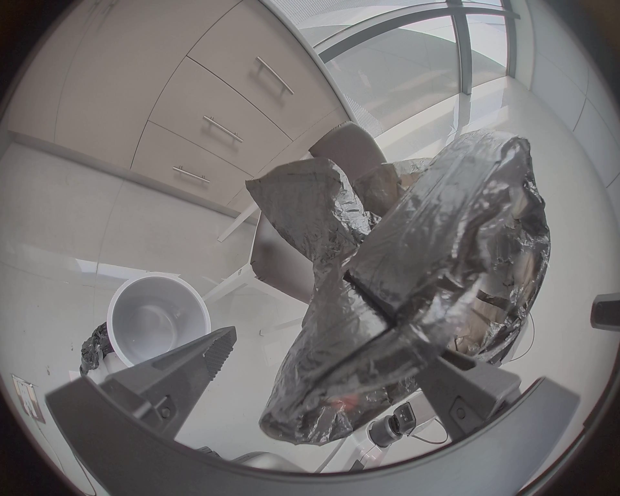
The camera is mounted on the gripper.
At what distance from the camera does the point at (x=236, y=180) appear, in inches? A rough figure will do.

Approximately 25 inches

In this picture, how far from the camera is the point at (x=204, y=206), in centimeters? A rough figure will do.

Approximately 77 centimeters

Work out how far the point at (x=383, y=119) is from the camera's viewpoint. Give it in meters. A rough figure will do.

Approximately 1.07 meters

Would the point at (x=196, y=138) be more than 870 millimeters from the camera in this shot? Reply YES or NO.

NO

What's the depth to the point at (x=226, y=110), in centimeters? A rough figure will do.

Approximately 38 centimeters

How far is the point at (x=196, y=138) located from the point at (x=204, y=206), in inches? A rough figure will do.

Approximately 16 inches

